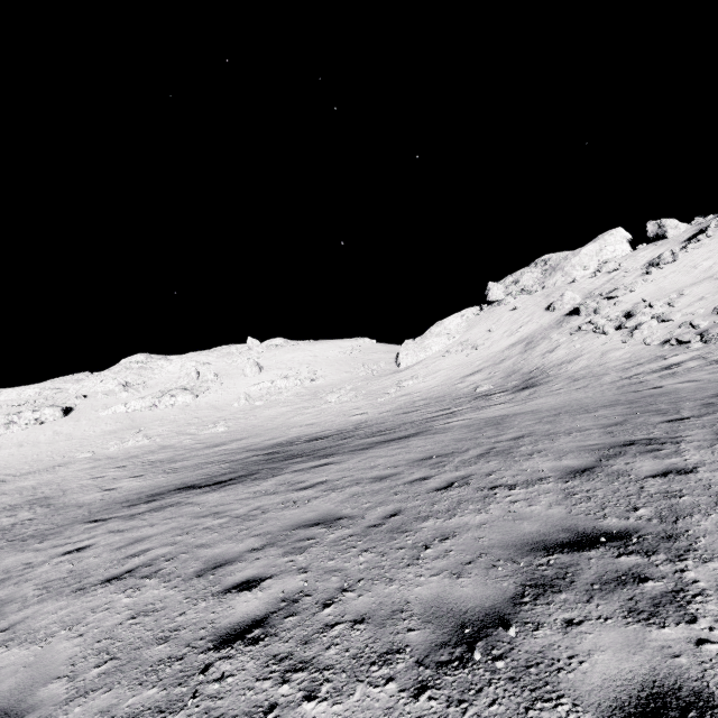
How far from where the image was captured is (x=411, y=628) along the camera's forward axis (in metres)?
2.88

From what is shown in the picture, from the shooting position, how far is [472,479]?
661 centimetres

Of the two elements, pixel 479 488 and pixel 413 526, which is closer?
pixel 413 526

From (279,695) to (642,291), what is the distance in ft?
128

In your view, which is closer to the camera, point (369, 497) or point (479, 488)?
point (479, 488)

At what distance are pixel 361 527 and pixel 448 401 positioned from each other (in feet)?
75.9

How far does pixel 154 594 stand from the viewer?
16.3 ft

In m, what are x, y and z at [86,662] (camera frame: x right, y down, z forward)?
(-2.82, 3.15, 3.72)

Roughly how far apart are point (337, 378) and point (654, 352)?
3497 centimetres

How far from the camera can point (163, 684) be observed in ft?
9.91

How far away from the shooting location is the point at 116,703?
295 cm

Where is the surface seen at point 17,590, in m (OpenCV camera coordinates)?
(-6.64, 4.50, 6.98)

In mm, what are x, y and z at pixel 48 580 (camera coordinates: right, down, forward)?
(-6092, 4352, 7051)

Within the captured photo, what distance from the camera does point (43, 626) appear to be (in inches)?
195

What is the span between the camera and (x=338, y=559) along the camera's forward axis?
178 inches

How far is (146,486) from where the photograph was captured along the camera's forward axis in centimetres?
1767

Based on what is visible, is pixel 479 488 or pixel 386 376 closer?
pixel 479 488

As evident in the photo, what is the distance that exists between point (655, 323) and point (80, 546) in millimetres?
32797

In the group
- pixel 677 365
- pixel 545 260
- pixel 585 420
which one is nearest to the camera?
pixel 585 420

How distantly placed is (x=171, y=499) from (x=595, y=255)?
5050 cm

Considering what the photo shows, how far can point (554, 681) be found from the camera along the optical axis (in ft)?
6.95

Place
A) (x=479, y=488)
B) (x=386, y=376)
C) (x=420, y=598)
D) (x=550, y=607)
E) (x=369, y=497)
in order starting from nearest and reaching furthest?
(x=550, y=607)
(x=420, y=598)
(x=479, y=488)
(x=369, y=497)
(x=386, y=376)

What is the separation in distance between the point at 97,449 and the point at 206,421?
10.4m
